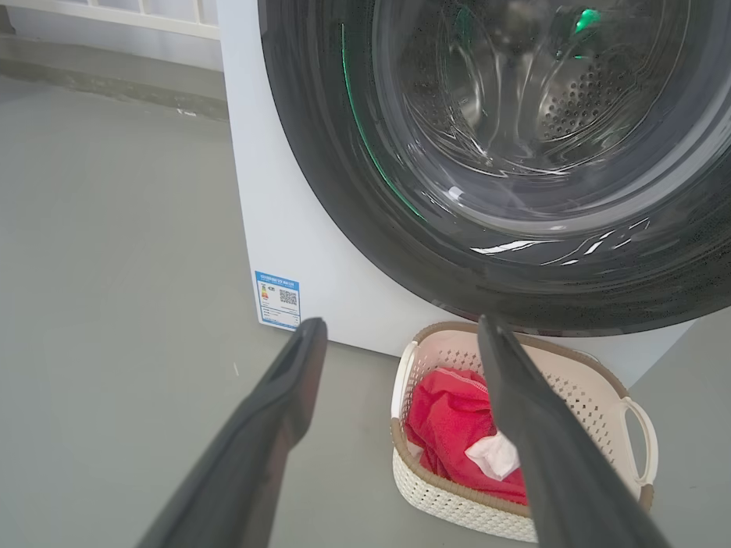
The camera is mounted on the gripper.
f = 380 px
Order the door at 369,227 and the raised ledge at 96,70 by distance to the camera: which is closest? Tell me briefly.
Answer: The door, by the look of it.
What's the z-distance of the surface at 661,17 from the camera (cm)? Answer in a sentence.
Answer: I'd say 27.3 cm.
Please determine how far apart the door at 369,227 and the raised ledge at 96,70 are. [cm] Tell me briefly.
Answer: Roughly 132.2 cm in a straight line.
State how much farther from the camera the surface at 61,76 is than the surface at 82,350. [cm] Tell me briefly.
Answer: 64.2 cm more distance.
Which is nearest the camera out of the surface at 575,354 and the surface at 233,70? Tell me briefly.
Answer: the surface at 233,70
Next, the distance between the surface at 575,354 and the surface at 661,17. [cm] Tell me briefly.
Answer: roughly 38.3 cm
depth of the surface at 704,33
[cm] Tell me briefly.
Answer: Around 26.3 cm.
